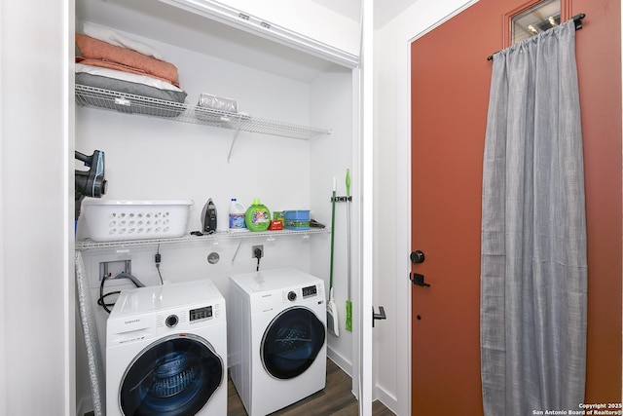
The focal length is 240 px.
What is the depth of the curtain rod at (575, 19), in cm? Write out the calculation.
Edges: (488, 60), (585, 15)
Real span ≈ 40.2 cm
Span in the image = √((585 - 488)² + (60 - 15)²) = 107 px
Depth = focal length · real span / span in the image = 240 · 40.2 / 107 = 90.2 cm
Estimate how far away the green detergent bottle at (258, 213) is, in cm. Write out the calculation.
Edges: (257, 198), (257, 231)
Real span ≈ 27.1 cm
Span in the image = 231 - 198 = 33 px
Depth = focal length · real span / span in the image = 240 · 27.1 / 33 = 197.1 cm
